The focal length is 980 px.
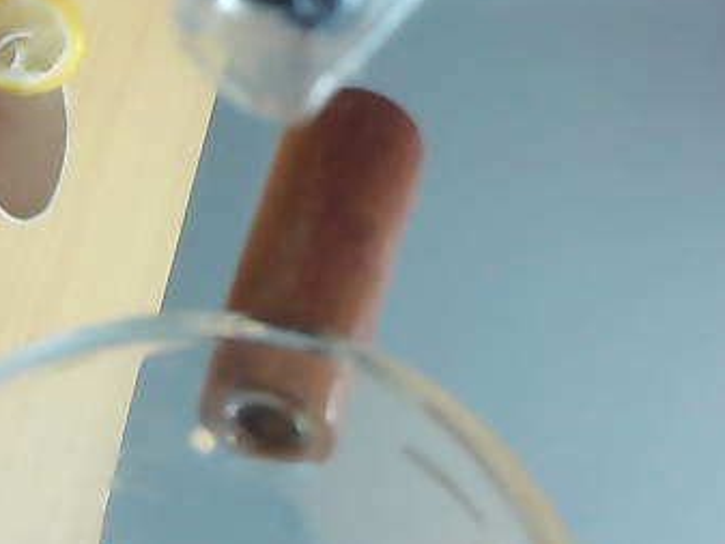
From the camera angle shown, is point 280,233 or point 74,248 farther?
point 74,248

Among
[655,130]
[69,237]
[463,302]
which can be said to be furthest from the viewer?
[655,130]

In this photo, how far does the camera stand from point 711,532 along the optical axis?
5.660ft

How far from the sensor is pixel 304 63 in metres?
0.06

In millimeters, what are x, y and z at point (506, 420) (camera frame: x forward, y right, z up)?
(1880, 269, -276)

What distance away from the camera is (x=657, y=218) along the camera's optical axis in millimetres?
2074

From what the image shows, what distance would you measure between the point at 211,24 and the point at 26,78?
0.33 metres

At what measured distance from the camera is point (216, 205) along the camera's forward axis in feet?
7.55

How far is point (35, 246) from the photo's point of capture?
57.7 cm

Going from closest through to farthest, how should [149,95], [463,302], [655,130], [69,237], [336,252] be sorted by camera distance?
[336,252]
[69,237]
[149,95]
[463,302]
[655,130]

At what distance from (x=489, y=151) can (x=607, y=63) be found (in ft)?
1.27

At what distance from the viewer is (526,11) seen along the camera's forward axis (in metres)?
2.51

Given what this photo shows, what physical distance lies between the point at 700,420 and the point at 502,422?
34.9 cm

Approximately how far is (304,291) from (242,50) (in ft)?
0.14

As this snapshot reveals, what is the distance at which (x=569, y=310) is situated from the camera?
1.99 m

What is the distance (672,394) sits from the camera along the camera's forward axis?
1859mm

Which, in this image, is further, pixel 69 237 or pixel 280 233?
pixel 69 237

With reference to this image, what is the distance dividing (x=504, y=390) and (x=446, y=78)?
0.86 m

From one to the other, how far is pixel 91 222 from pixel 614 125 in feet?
5.84

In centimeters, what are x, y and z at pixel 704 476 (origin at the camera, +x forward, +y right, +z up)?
(177.2, 59.2, -35.1)

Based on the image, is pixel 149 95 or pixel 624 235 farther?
pixel 624 235

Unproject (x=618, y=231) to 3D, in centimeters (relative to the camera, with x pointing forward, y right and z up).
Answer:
(207.1, 53.3, 8.7)

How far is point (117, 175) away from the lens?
694mm
